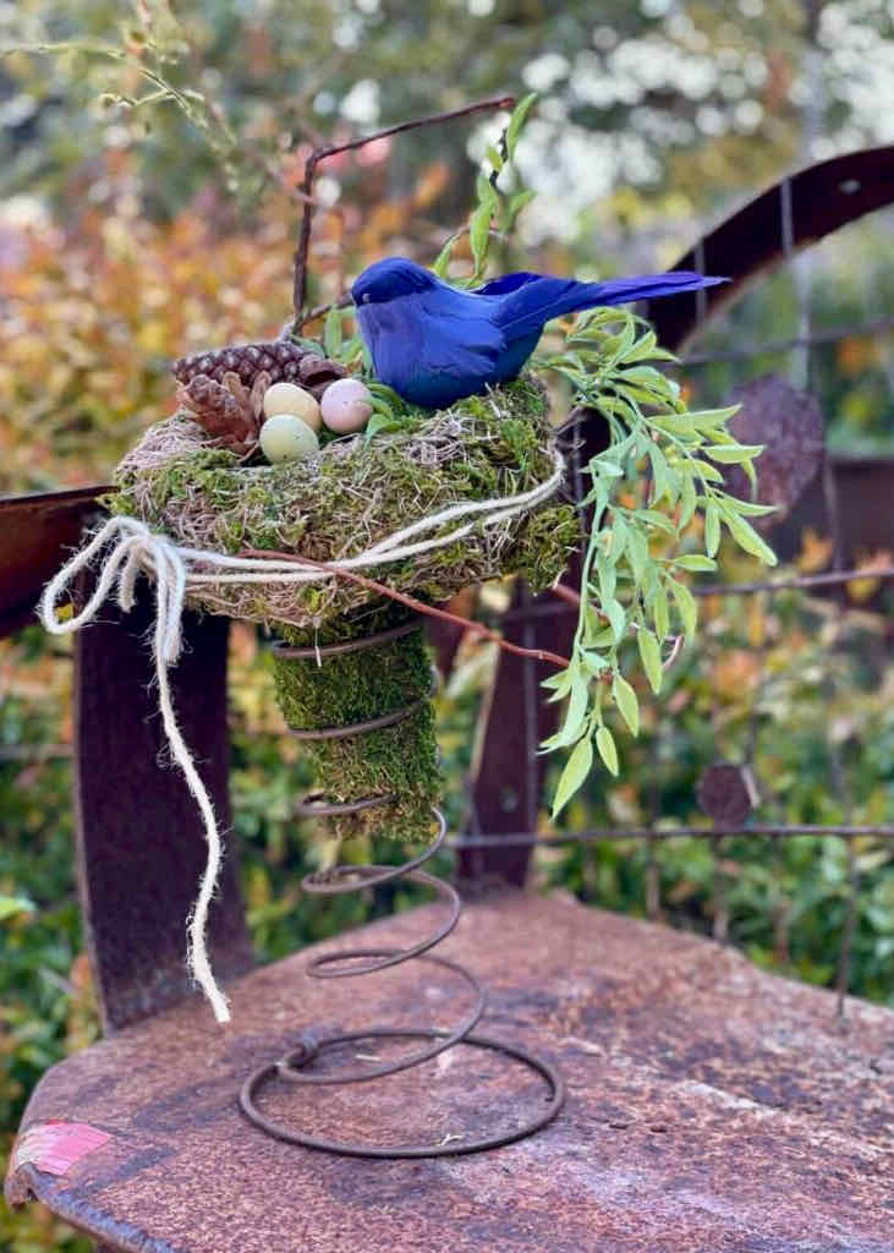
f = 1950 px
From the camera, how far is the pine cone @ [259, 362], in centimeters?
In camera coordinates, the pine cone @ [259, 362] has a depth of 54.3 centimeters.

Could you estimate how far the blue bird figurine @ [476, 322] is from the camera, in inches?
The z-distance from the camera to the blue bird figurine @ [476, 322] is 20.7 inches.

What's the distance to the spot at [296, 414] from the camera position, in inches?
In this image, the depth of the spot at [296, 414] is roughly 20.8 inches.

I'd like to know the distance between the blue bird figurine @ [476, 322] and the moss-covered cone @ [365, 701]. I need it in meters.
Taking depth into account, the blue bird figurine @ [476, 322] and the moss-covered cone @ [365, 701] are 0.112 meters apart.

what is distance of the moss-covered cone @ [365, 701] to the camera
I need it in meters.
The distance from the camera to the moss-covered cone @ [365, 701] is 0.555 meters.

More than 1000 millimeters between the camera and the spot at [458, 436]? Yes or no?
No.

